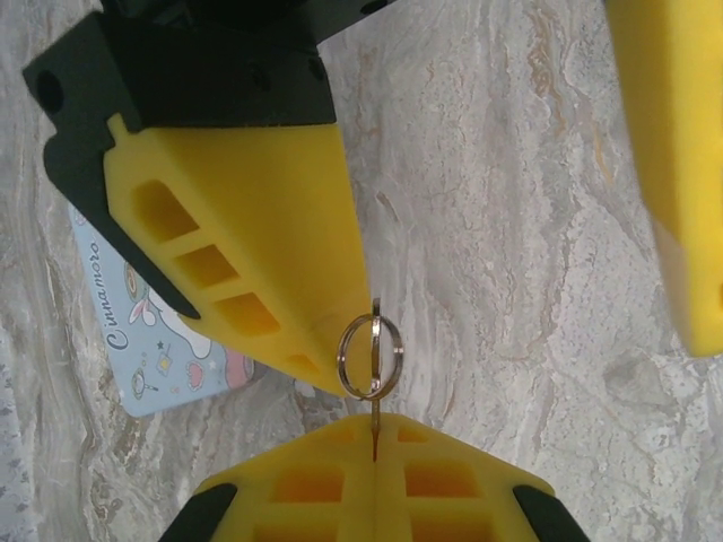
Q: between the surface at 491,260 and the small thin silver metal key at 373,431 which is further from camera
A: Farther: the surface at 491,260
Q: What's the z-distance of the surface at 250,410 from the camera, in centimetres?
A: It's about 36.4 centimetres away.
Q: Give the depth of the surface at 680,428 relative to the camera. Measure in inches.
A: 9.4 inches.
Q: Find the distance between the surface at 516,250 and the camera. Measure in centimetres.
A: Estimated at 26.9 centimetres.
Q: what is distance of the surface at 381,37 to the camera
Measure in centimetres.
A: Roughly 29.8 centimetres from the viewpoint.
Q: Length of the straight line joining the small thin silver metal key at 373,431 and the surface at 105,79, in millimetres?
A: 70 millimetres or so.
